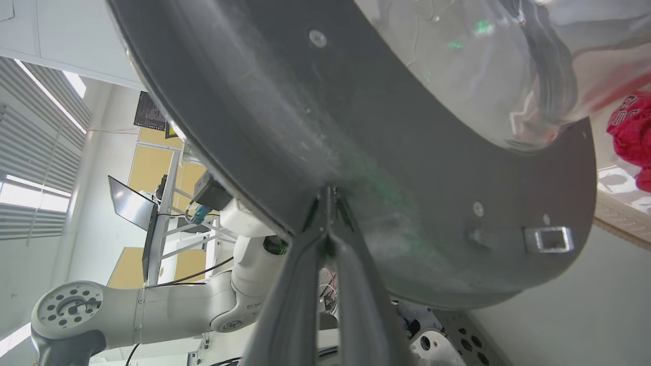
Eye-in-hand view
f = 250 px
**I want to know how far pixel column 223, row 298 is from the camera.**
About 0.480 m.

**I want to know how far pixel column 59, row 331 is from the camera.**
About 0.339 m.

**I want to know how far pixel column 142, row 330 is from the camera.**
About 0.406 m.

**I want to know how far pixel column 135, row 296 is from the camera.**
About 0.416 m.

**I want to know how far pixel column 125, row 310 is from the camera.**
About 0.396 m.

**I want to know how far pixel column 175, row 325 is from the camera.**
About 0.437 m.

